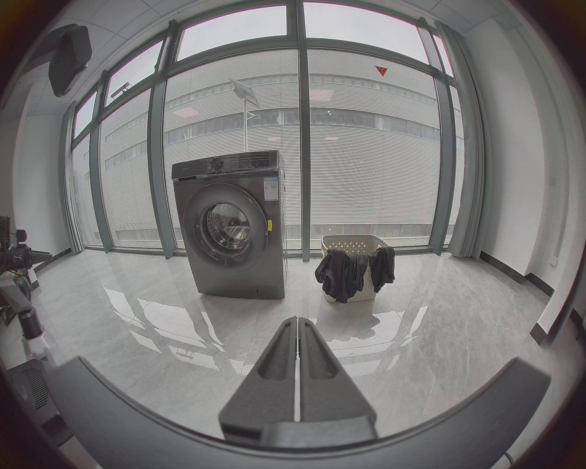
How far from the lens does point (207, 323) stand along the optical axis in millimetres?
723

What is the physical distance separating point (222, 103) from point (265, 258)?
142.2 cm

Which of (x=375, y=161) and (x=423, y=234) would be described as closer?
(x=375, y=161)

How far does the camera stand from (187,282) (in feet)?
3.49

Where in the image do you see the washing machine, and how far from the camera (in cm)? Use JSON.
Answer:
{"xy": [234, 226], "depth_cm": 85.8}

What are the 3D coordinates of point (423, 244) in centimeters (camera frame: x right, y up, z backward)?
(148.2, -11.1, -150.0)

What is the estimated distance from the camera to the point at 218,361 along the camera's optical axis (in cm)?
52.7

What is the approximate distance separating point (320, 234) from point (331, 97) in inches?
48.47

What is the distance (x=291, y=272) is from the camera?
48.78 inches

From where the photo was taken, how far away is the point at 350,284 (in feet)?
2.46

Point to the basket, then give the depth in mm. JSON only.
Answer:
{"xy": [354, 245], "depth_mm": 1009}

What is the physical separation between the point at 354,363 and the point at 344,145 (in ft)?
4.88

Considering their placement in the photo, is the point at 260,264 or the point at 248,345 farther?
the point at 260,264

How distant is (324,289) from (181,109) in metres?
2.01

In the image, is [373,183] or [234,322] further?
[373,183]

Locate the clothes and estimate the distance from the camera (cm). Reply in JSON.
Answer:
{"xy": [350, 271], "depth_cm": 74.2}

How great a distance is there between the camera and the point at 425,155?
1189 millimetres

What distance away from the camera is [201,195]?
72.4cm

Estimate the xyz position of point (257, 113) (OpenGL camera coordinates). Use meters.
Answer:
(-0.313, 1.044, -1.132)

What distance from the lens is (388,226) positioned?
4.736 feet
